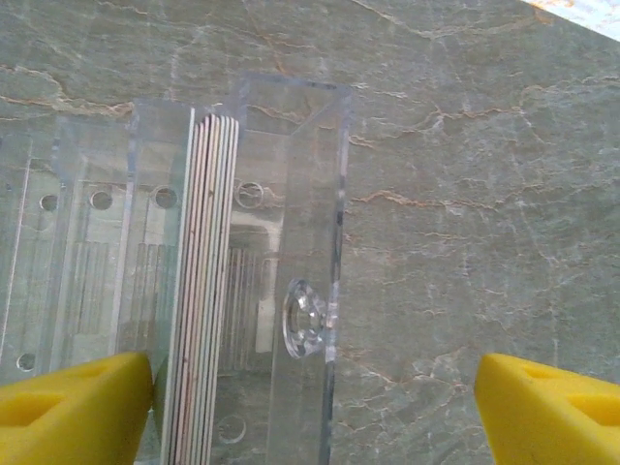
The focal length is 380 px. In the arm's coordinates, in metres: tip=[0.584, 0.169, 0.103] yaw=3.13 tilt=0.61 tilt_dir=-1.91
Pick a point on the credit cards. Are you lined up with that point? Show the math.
Credit cards: pixel (205, 291)
Where the gripper would land, going straight down: (276, 329)
Error right in the picture ≈ -0.026 m
Error up in the picture ≈ 0.021 m
Picture right, in the arm's axes = (cos(yaw), sin(yaw)) = (cos(3.13), sin(3.13)) = (-1.000, 0.012)
Picture up, in the arm's axes = (-sin(yaw), cos(yaw)) = (-0.012, -1.000)
Move = error right * picture right + error up * picture up = -0.026 * (-1.000, 0.012) + 0.021 * (-0.012, -1.000) = (0.026, -0.021) m
New position = tip + move = (0.584, 0.169) + (0.026, -0.021) = (0.610, 0.148) m
Distance to move = sqrt(0.026^2 + (-0.021)^2) = 0.033 m
Lined up (within 0.02 m)? 0.033 >= 0.02, so no
